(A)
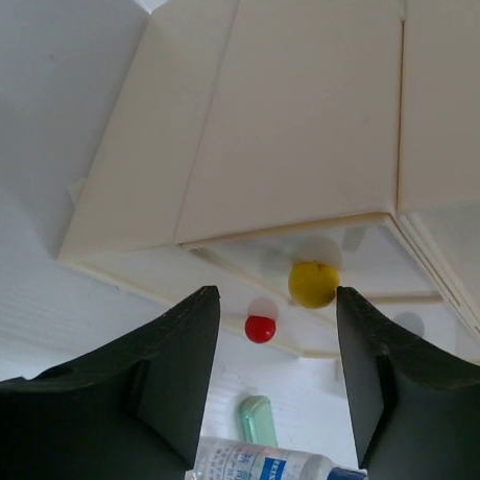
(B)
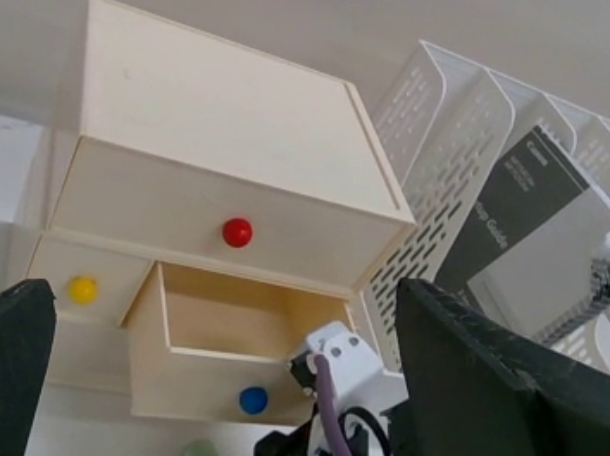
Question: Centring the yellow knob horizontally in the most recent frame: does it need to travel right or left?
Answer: right

